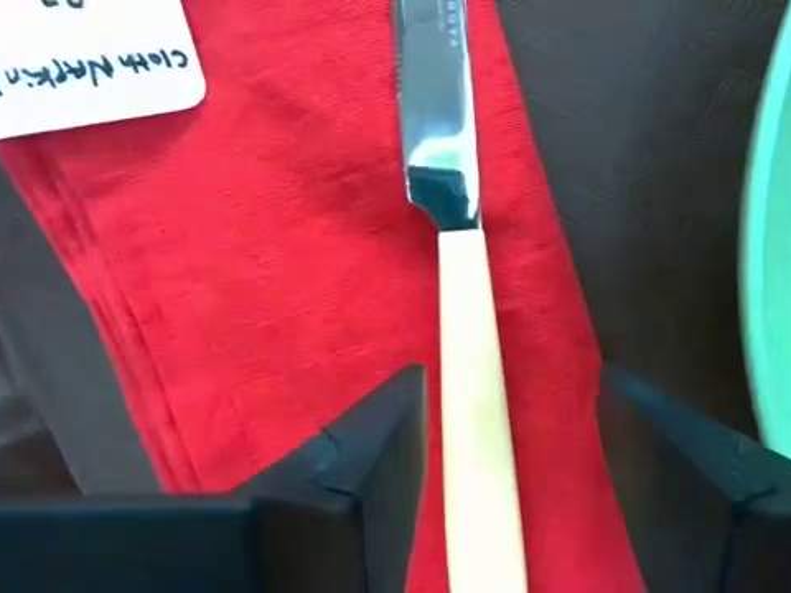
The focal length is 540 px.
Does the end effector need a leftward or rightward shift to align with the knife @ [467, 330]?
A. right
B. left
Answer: B. left
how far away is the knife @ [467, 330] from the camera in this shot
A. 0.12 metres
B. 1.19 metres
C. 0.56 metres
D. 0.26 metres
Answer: A. 0.12 metres
